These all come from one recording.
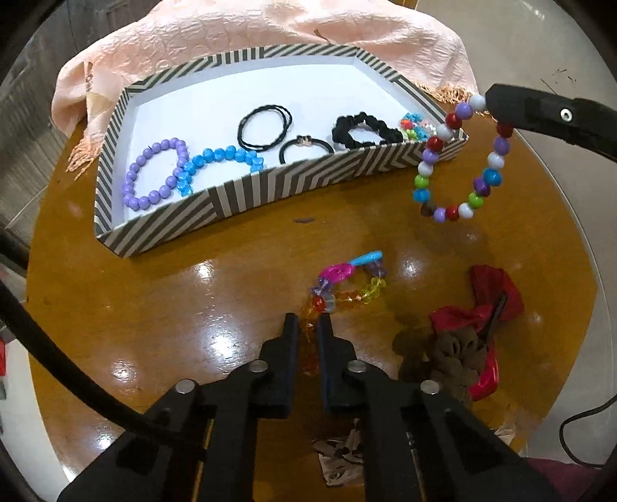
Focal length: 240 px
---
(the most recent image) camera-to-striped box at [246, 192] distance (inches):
5.4
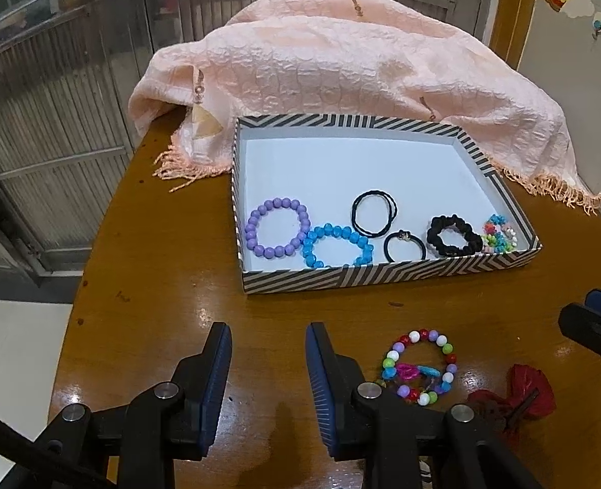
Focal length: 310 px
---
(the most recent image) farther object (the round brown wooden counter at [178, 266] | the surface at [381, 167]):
surface at [381, 167]
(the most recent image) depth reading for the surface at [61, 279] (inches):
44.0
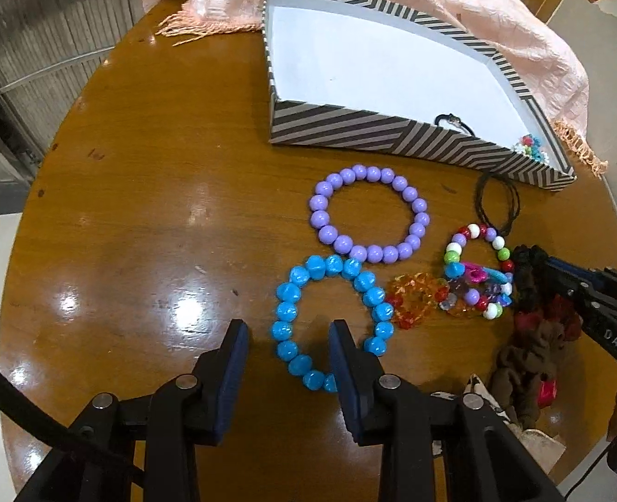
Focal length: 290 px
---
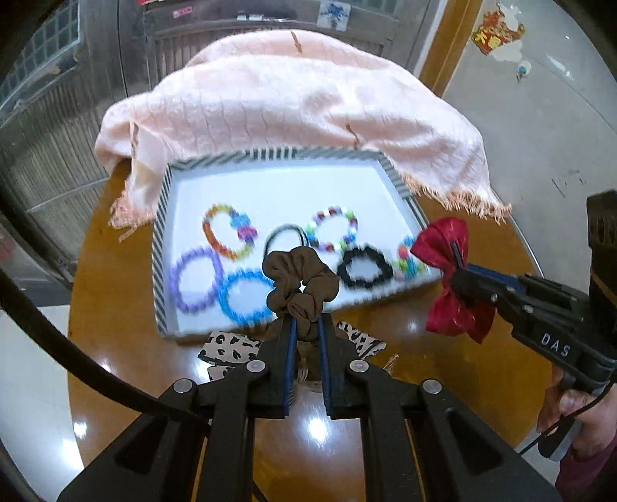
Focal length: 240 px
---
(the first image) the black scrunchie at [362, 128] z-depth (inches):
8.1
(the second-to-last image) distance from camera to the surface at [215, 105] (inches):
6.8
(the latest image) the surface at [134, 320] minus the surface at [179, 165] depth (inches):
-2.7
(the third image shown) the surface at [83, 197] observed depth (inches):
5.2
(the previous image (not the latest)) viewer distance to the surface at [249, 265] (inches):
5.4
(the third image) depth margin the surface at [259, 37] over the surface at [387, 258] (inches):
2.7
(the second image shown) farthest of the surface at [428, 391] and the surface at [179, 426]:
surface at [428, 391]
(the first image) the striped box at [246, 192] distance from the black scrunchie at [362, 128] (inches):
5.7
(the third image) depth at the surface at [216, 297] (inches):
5.1
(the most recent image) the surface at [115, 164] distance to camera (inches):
12.1
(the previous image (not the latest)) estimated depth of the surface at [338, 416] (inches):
4.7
